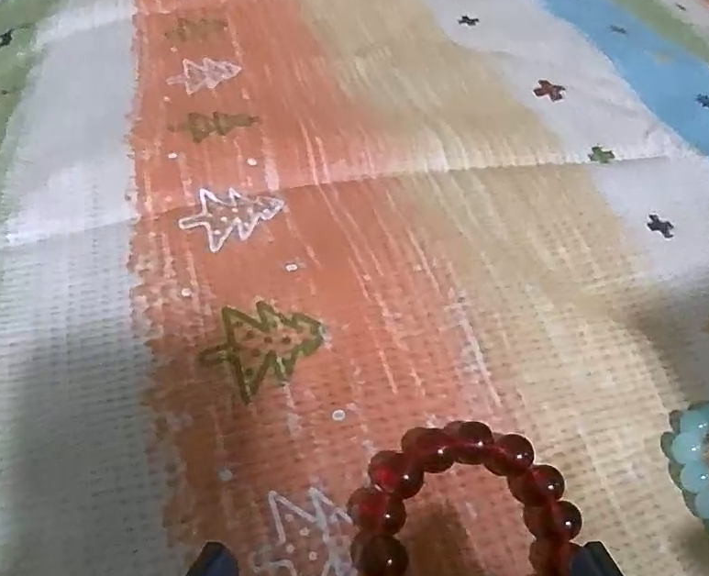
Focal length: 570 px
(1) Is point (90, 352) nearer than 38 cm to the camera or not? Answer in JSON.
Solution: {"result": true}
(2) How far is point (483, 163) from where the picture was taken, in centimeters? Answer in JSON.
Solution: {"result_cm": 26.2}
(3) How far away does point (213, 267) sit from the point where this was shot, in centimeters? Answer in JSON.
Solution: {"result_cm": 20.9}
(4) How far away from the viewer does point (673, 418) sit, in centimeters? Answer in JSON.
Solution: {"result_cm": 17.9}
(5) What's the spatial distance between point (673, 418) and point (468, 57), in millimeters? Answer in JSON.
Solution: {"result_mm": 254}
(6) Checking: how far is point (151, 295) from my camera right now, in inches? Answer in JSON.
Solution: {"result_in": 7.8}
